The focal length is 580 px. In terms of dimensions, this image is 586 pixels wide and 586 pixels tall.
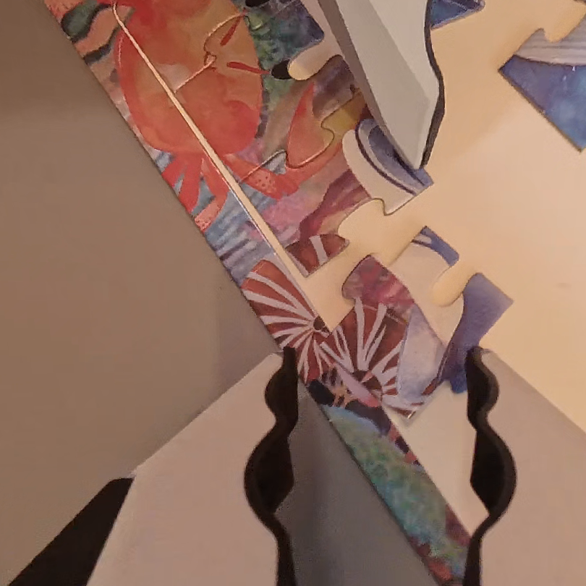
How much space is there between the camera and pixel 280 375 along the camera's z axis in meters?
0.12

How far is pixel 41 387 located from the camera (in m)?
0.18

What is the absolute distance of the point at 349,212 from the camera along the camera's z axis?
0.586 ft

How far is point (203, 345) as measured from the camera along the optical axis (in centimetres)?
17.9

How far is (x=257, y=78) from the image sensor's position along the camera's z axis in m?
0.19

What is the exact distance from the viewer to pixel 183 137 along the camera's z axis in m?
0.19

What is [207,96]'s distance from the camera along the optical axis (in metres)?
0.20

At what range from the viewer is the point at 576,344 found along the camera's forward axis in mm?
157

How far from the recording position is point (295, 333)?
6.85 inches
